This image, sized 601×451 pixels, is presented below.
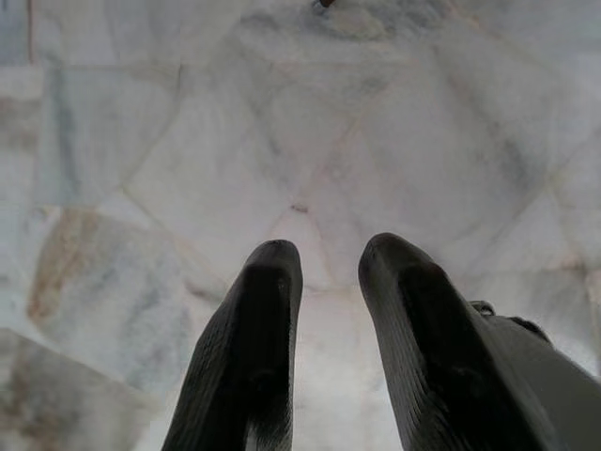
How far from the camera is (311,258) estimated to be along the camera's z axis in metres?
0.68

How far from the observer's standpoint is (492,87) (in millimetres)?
622

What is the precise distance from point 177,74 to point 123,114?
15.1 centimetres

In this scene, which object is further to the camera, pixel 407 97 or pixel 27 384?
pixel 27 384

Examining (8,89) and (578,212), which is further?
(8,89)

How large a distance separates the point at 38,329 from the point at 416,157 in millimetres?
896

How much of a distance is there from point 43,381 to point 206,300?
1.565 feet

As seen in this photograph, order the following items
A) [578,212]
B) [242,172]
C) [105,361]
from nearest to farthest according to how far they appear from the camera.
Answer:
[578,212] < [242,172] < [105,361]

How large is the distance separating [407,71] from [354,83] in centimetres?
9.1

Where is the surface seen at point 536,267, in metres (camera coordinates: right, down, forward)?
(0.365, 0.068, 0.595)

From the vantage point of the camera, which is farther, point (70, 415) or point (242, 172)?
point (70, 415)

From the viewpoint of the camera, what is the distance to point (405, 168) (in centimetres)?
64.8

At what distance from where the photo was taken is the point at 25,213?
2.864 ft

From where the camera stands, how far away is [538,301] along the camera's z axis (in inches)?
23.31

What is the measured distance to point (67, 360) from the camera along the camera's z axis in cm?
84.4

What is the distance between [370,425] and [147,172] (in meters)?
0.65

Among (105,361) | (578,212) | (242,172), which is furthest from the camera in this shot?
(105,361)

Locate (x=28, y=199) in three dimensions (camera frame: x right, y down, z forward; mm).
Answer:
(-634, -56, 873)

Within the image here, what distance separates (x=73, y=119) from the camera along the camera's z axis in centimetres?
85.2

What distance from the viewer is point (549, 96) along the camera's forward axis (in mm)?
603

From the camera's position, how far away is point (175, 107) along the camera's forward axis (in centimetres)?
79.4

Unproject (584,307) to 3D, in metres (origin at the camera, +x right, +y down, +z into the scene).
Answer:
(0.427, 0.127, 0.577)

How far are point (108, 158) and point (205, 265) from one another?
0.34 m
